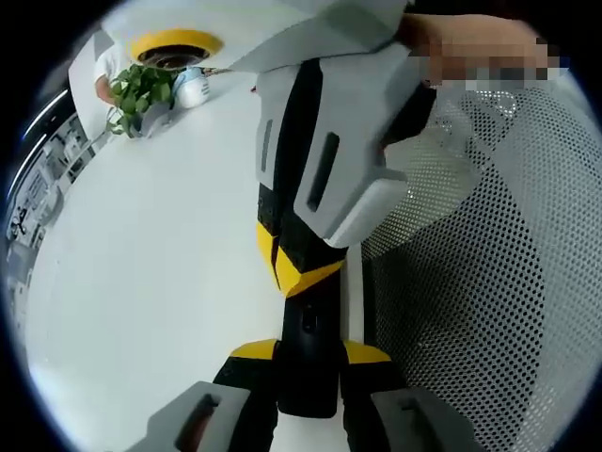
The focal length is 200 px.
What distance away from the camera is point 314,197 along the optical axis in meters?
0.069

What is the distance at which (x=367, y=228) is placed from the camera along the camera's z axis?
0.219ft

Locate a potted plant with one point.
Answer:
[136,93]

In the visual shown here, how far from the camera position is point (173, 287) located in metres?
0.144

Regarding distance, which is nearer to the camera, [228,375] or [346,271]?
[228,375]

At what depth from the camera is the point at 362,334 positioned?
0.125 m

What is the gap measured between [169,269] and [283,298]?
0.379ft

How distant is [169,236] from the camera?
0.172 metres

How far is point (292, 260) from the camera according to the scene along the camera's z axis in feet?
0.298

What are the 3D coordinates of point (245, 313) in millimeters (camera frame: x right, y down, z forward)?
(-50, 53, 136)

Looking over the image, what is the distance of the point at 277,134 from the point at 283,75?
0.092 feet

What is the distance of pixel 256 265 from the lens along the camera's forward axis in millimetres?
158

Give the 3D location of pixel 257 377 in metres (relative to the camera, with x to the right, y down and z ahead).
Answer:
(-0.023, 0.056, 0.067)

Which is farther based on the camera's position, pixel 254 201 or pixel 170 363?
pixel 254 201

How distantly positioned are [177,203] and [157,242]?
5.6 centimetres

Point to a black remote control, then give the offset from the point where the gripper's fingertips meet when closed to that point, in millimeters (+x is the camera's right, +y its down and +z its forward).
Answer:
(307, 325), offset (0, -5, -23)

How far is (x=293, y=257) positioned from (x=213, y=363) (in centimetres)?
10.6

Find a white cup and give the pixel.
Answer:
(193, 89)

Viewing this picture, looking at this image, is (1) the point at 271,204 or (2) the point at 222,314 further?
(2) the point at 222,314

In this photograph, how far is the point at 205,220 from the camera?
18.3 centimetres
